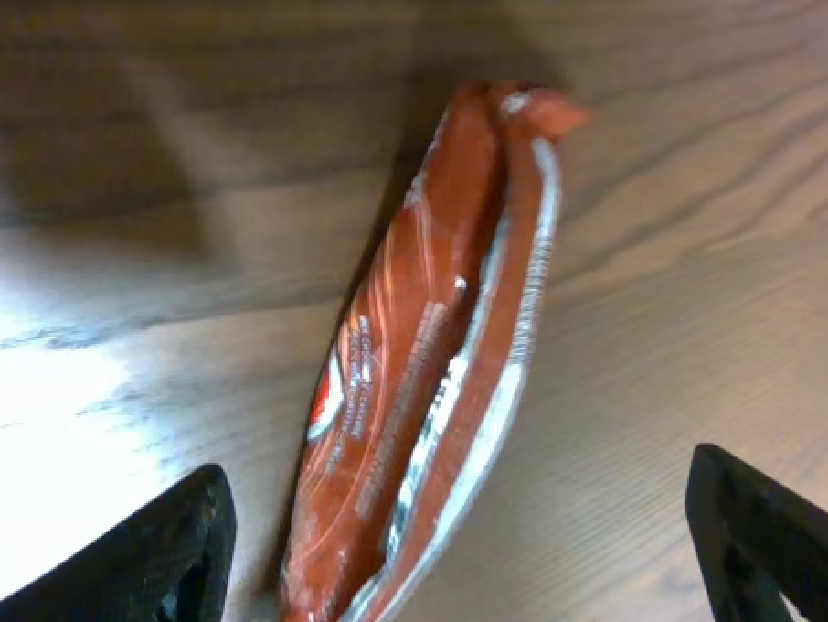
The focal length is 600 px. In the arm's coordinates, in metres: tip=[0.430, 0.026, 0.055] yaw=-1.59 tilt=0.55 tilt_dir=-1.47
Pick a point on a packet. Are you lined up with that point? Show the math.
Packet: pixel (423, 377)
Spot straight below the gripper: (307, 349)
Offset right in the image ≈ 0.017 m
Offset up in the image ≈ 0.001 m
Image right, in the arm's axes = (cos(yaw), sin(yaw)) = (cos(-1.59), sin(-1.59)) = (-0.019, -1.000)
Image up, in the arm's axes = (-sin(yaw), cos(yaw)) = (1.000, -0.019)
Move = offset right × image right + offset up × image up = 0.017 × (-0.019, -1.000) + 0.001 × (1.000, -0.019) = (0.001, -0.017) m
Goal = tip + move = (0.430, 0.026) + (0.001, -0.017) = (0.431, 0.009) m
Distance to move = √(0.001² + (-0.017)²) = 0.017 m
Lined up (within 0.02 m)? 0.017 < 0.02, so yes
